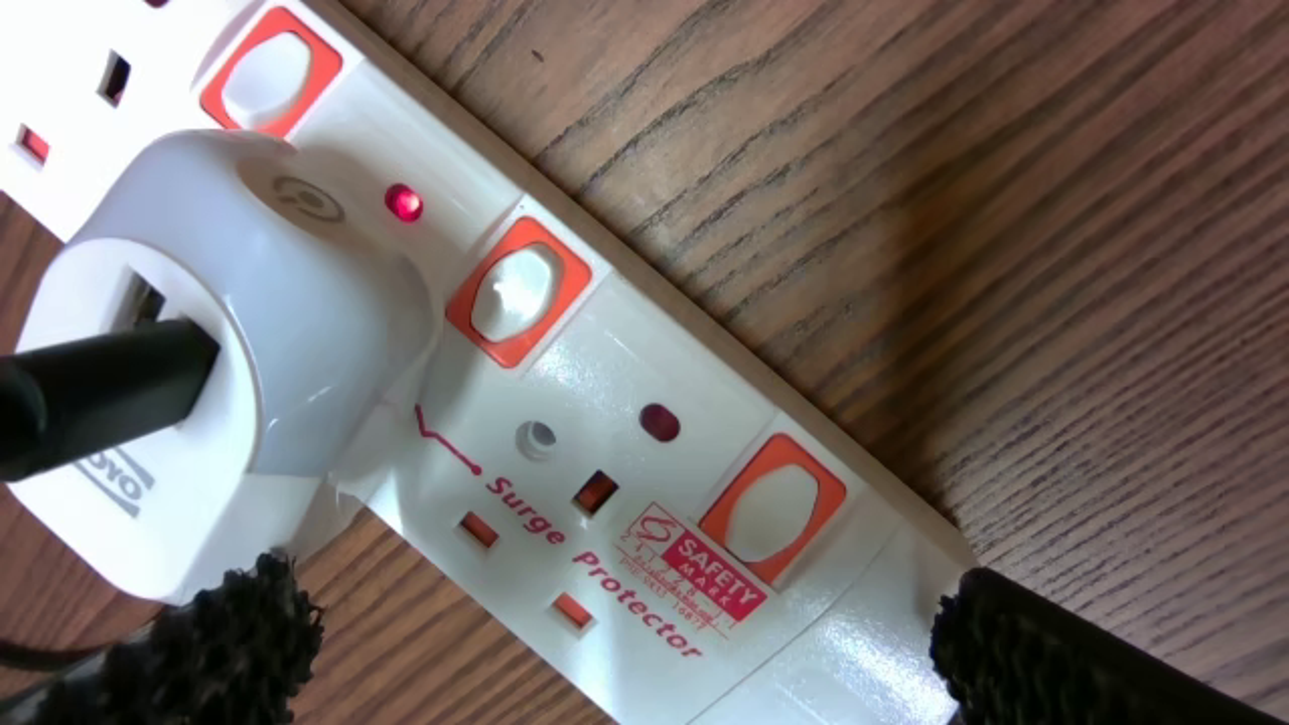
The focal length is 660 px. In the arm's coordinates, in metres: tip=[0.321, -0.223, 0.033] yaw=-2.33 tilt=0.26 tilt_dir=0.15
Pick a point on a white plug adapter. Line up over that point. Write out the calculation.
White plug adapter: at (226, 240)
Going straight down, the gripper lands at: (656, 546)
Error right in the picture ≈ -0.047 m
Error up in the picture ≈ 0.051 m
Picture right, in the arm's axes = (cos(yaw), sin(yaw)) = (cos(-2.33), sin(-2.33)) = (-0.688, -0.725)
Picture up, in the arm's axes = (-sin(yaw), cos(yaw)) = (0.725, -0.688)
Move = error right × picture right + error up × picture up = -0.047 × (-0.688, -0.725) + 0.051 × (0.725, -0.688) = (0.069, -0.001) m
Goal = tip + move = (0.321, -0.223) + (0.069, -0.001) = (0.390, -0.224) m
Length of the move = √(0.069² + (-0.001)²) = 0.069 m
Already lined up (within 0.02 m)? 0.069 ≥ 0.02, so no
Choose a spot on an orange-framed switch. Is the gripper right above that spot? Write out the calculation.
Orange-framed switch: at (780, 500)
Going straight down, the gripper lands at: (656, 546)
Error right in the picture ≈ 0.019 m
Error up in the picture ≈ 0.009 m
Picture right, in the arm's axes = (cos(yaw), sin(yaw)) = (cos(-2.33), sin(-2.33)) = (-0.688, -0.725)
Picture up, in the arm's axes = (-sin(yaw), cos(yaw)) = (0.725, -0.688)
Move = error right × picture right + error up × picture up = 0.019 × (-0.688, -0.725) + 0.009 × (0.725, -0.688) = (-0.007, -0.020) m
Goal = tip + move = (0.321, -0.223) + (-0.007, -0.020) = (0.314, -0.243) m
Length of the move = √((-0.007)² + (-0.020)²) = 0.021 m
Lined up (within 0.02 m)? 0.021 ≥ 0.02, so no
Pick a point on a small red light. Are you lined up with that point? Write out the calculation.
Small red light: at (405, 202)
Going straight down, the gripper lands at: (656, 546)
Error right in the picture ≈ -0.043 m
Error up in the picture ≈ 0.056 m
Picture right, in the arm's axes = (cos(yaw), sin(yaw)) = (cos(-2.33), sin(-2.33)) = (-0.688, -0.725)
Picture up, in the arm's axes = (-sin(yaw), cos(yaw)) = (0.725, -0.688)
Move = error right × picture right + error up × picture up = -0.043 × (-0.688, -0.725) + 0.056 × (0.725, -0.688) = (0.070, -0.007) m
Goal = tip + move = (0.321, -0.223) + (0.070, -0.007) = (0.391, -0.230) m
Length of the move = √(0.070² + (-0.007)²) = 0.070 m
Lined up (within 0.02 m)? 0.070 ≥ 0.02, so no
